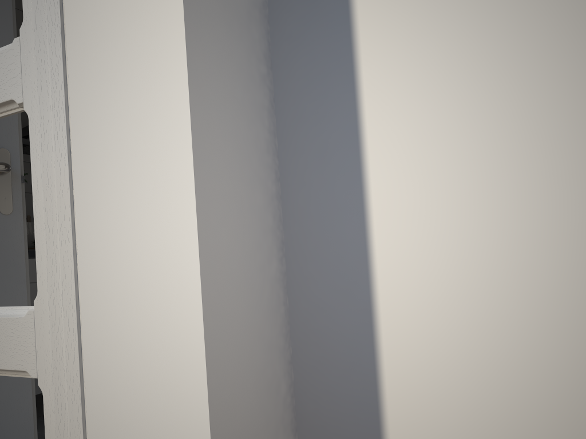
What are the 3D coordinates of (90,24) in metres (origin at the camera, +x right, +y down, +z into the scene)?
(-0.27, -0.28, 0.67)

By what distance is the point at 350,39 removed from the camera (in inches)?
28.3

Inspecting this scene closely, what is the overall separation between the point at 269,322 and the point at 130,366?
193mm

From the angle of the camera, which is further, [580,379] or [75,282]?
[75,282]

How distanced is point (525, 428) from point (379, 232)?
30 centimetres

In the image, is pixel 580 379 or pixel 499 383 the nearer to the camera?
pixel 580 379

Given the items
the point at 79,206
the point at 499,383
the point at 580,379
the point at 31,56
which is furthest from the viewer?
the point at 31,56

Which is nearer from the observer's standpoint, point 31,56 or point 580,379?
point 580,379

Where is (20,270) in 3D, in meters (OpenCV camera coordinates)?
(-0.90, 0.10, 1.67)

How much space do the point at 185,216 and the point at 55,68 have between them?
12.0 inches

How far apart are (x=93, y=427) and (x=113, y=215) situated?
0.92 ft

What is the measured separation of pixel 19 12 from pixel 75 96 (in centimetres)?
313

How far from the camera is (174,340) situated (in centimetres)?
60

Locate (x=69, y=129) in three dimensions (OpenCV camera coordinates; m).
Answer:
(-0.30, -0.15, 0.69)

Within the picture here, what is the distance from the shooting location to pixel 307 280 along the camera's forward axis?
752 mm

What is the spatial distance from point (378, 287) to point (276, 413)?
0.74ft

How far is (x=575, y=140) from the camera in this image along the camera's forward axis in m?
0.59

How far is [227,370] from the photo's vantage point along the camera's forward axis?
2.02 feet

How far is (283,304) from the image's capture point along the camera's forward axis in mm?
753

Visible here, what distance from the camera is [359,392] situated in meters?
0.72

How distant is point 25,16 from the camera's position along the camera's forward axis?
809 millimetres

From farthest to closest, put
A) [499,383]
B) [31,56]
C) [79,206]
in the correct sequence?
1. [31,56]
2. [79,206]
3. [499,383]

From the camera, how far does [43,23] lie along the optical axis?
71 centimetres
